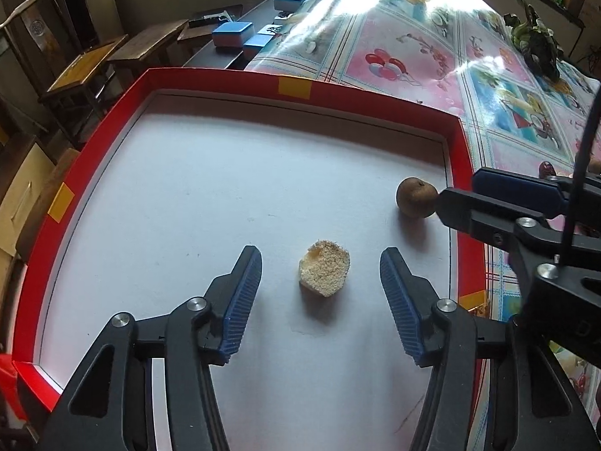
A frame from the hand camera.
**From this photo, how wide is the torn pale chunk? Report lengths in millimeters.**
23

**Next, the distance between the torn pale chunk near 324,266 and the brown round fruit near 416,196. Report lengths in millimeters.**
65

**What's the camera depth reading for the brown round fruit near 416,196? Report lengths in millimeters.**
146

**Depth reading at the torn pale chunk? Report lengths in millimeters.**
125

